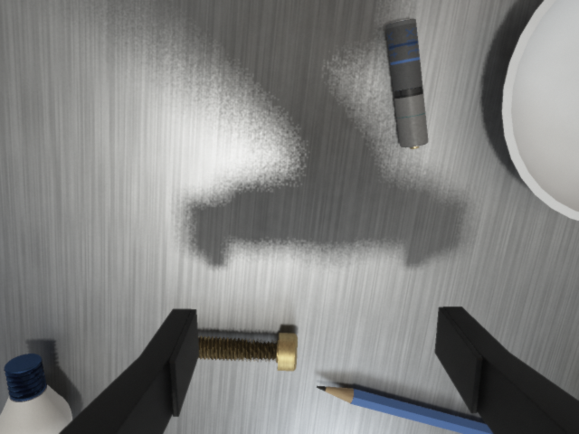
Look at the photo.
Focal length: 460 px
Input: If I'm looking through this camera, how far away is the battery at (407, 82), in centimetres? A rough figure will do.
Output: 16 cm
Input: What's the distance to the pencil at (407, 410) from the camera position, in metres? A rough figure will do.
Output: 0.20 m
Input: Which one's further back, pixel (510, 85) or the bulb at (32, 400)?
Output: The bulb at (32, 400)
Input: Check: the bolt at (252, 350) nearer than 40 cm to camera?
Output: Yes
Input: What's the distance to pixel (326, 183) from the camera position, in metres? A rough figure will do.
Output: 0.18 m
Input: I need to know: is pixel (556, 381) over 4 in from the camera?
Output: Yes
